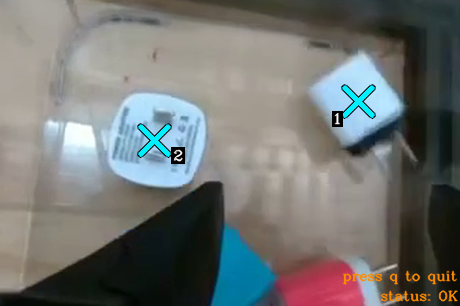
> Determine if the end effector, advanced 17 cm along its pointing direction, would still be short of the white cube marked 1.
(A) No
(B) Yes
A
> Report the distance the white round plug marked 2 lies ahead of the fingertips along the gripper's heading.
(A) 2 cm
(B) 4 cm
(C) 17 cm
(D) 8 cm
B
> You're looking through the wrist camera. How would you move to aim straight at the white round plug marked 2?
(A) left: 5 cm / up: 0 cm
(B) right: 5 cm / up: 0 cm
A
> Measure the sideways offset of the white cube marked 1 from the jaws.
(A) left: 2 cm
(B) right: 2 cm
B
